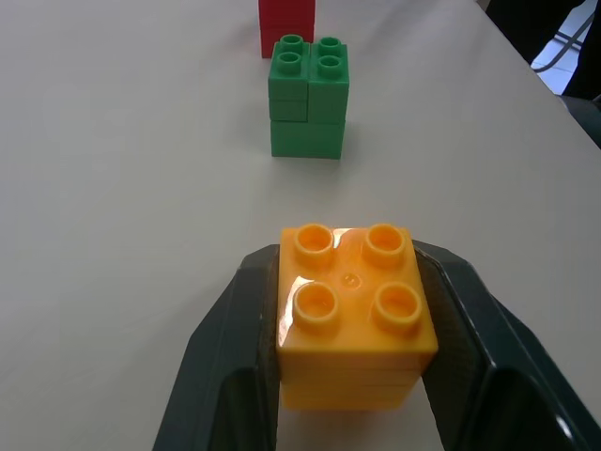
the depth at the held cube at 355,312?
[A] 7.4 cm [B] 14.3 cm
[A] 7.4 cm
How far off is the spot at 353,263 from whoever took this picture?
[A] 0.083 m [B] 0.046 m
[A] 0.083 m
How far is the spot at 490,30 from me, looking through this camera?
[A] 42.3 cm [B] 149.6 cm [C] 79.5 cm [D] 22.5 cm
[D] 22.5 cm
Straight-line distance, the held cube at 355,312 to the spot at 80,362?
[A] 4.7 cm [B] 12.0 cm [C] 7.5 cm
[C] 7.5 cm
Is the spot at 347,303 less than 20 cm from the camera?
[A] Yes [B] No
[A] Yes
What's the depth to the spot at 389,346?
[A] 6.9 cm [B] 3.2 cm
[A] 6.9 cm
